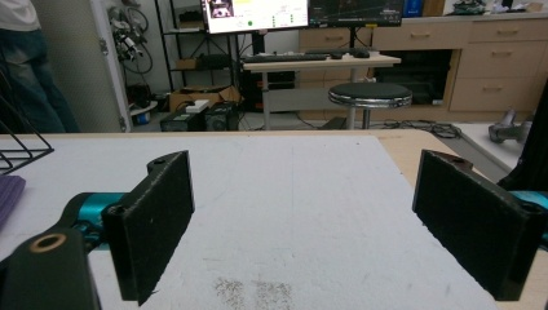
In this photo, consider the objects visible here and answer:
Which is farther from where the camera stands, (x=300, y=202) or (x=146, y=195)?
(x=300, y=202)

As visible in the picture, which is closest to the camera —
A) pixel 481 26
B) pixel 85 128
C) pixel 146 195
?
pixel 146 195

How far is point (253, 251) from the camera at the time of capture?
0.21m

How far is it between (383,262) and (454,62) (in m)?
2.64

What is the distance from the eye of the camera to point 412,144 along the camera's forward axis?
1.458 ft

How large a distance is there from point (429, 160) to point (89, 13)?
2.15 m

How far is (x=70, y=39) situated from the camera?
1.73 meters

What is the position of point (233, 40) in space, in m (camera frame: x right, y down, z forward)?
(-0.455, -1.265, 3.120)

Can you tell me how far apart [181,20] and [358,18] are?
2.10 m

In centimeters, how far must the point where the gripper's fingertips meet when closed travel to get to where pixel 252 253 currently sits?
12.3

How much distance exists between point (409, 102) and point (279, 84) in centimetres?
183.5

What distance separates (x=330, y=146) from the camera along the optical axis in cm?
39.5

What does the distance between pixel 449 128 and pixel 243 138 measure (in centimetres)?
236.9

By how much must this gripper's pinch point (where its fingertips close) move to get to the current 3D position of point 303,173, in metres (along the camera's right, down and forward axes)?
(0.024, 0.016, 0.213)

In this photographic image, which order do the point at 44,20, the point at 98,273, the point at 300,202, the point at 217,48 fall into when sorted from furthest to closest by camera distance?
the point at 217,48 → the point at 44,20 → the point at 300,202 → the point at 98,273

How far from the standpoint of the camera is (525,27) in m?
2.10

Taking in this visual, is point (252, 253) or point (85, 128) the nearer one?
point (252, 253)

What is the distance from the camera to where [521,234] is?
0.06 metres

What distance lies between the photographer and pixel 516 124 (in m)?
2.02

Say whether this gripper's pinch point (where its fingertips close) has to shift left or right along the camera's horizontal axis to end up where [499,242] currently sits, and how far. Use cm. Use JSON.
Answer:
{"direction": "right", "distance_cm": 4.7}

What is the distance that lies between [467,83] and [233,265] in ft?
9.01

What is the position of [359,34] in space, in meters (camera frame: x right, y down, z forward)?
(0.702, -0.984, 2.292)

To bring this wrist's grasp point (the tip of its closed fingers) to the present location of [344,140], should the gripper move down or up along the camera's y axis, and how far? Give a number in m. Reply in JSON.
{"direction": "up", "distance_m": 0.027}

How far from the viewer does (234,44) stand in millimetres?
3142

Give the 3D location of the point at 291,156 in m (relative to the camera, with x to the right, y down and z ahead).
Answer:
(0.023, 0.004, 0.369)

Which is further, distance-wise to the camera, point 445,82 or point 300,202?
point 445,82

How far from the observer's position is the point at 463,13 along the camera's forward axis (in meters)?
2.18
